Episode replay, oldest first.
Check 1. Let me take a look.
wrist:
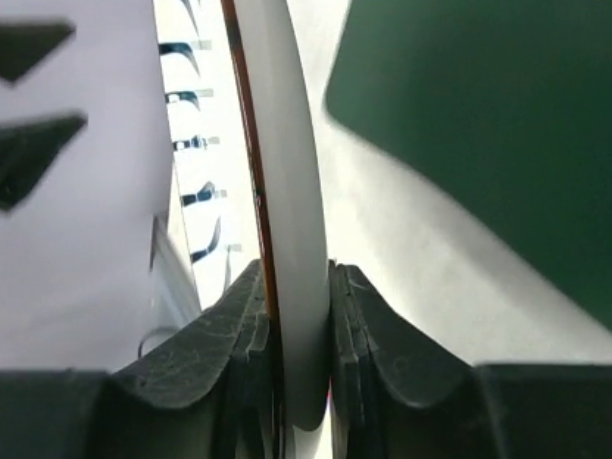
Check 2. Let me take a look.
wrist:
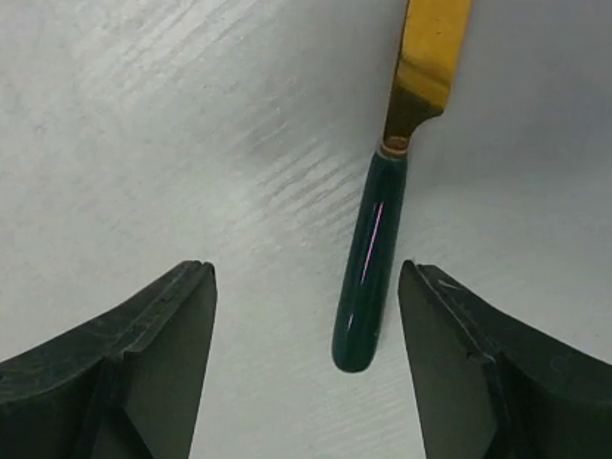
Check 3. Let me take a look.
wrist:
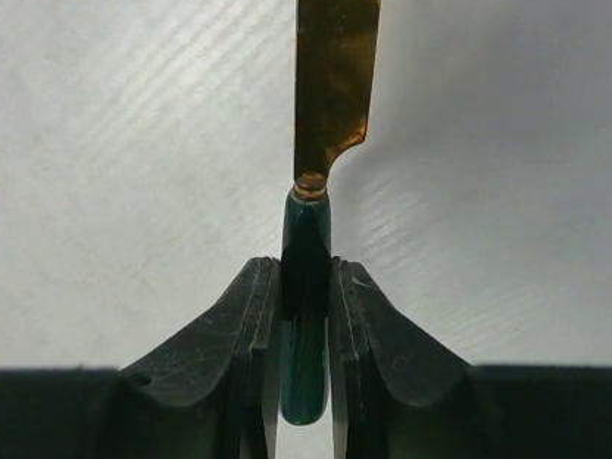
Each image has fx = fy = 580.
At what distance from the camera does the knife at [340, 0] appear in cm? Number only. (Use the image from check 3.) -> 10.7
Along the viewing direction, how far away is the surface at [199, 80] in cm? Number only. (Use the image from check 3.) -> 16.9
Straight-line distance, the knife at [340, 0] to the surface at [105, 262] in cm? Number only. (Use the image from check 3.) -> 13.7
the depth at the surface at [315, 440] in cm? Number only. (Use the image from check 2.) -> 23.1
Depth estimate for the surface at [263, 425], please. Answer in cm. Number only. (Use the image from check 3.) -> 8.2
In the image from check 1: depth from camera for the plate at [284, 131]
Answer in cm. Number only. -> 10.0
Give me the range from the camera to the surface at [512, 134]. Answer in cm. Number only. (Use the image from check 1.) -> 24.3
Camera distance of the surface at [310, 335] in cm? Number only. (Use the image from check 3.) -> 13.9
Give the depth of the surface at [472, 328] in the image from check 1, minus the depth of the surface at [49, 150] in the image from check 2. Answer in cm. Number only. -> 9.8
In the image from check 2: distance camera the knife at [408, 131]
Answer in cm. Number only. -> 15.7
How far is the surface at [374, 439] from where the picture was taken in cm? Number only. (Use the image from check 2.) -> 22.5
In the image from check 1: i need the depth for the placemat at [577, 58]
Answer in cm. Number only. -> 21.2
